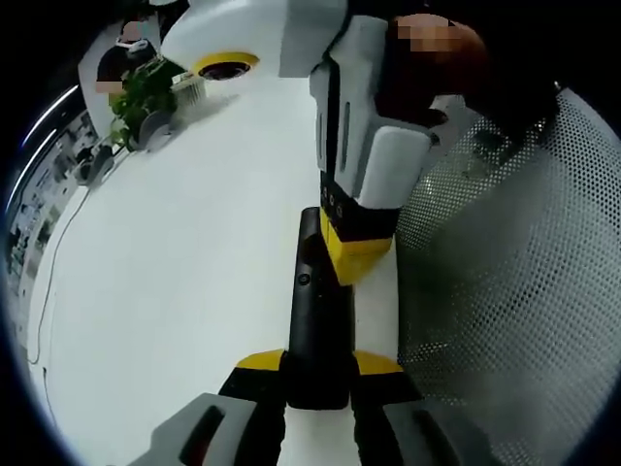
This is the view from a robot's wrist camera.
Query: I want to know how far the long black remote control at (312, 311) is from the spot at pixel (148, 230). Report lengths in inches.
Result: roughly 8.5 in
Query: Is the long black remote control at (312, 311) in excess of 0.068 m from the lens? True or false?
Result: True.
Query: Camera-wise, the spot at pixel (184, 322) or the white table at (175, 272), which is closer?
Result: the spot at pixel (184, 322)
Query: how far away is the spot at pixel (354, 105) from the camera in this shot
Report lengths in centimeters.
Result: Looks like 4.8 cm.
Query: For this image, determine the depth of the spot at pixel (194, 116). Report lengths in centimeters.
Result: Depth: 36.5 cm.
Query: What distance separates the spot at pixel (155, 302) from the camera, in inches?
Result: Maybe 5.3 in.
